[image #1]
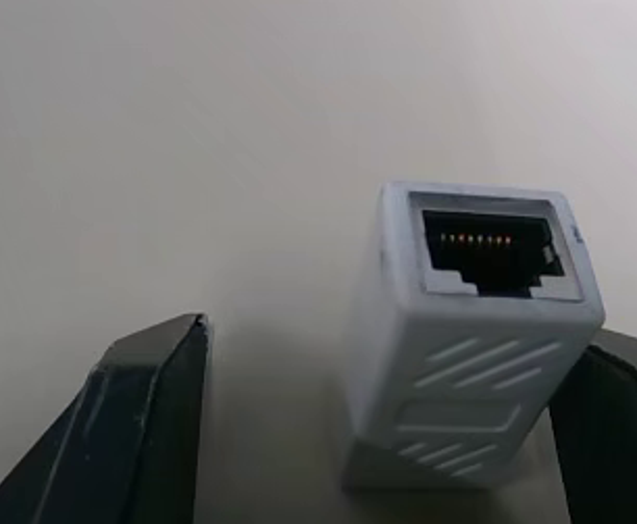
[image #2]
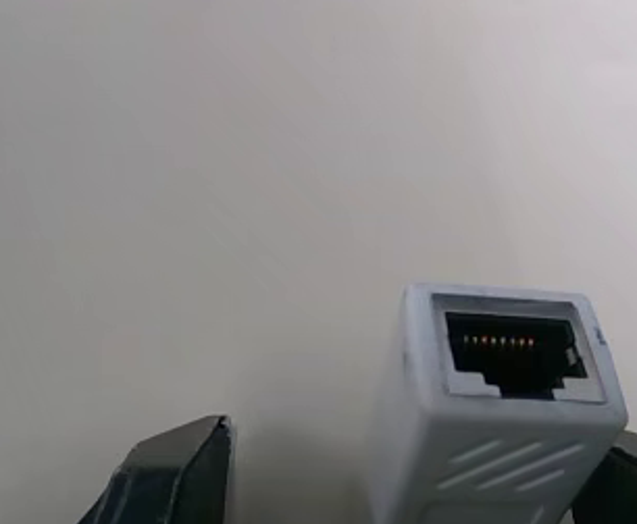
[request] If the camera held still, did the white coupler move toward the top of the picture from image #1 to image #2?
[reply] No.
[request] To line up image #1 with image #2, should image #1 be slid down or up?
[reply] Down.
